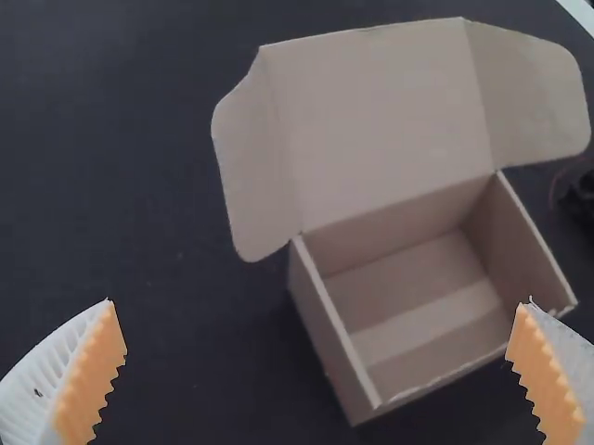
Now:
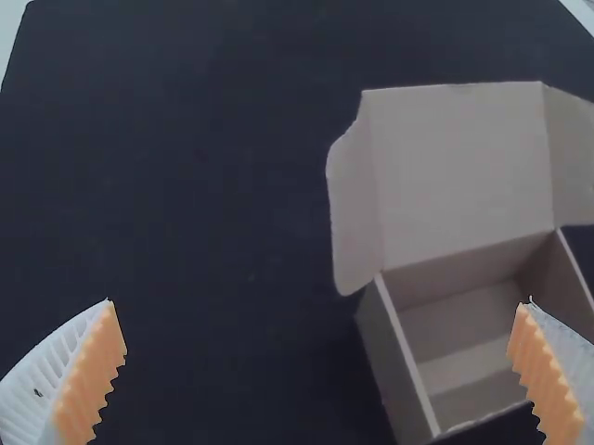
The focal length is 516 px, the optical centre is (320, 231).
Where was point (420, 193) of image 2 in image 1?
[334, 146]
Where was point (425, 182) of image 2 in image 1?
[338, 134]
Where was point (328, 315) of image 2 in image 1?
[259, 287]
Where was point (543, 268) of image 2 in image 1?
[488, 215]
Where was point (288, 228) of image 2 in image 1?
[212, 200]
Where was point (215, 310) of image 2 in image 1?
[145, 293]
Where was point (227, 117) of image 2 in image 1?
[149, 96]
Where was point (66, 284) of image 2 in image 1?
[4, 284]
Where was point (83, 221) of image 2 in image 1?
[15, 219]
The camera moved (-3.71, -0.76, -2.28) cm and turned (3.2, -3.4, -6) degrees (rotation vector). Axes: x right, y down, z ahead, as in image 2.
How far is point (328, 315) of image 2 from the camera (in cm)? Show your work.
Same point in image 1: (259, 287)
Lens distortion: small
With the camera's turn undone = (259, 287) rotated by (-3.2, 3.4, 6) degrees = (282, 311)
Parallax in x = 282 - 328 = -46 px
Pixels from centre = 282 - 320 = -38 px
Depth = (focal length * move right - pixels from centre * move ahead) / parallax = (516 * (-3.71) - (-38) * (-2.28)) / (-46) = (-1914.36 - 86.64) / (-46) = -2001 / (-46) = 43.5 cm
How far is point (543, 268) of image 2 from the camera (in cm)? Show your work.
Same point in image 1: (488, 215)
Lens distortion: too large to triangulate
Depth: about 41.8 cm
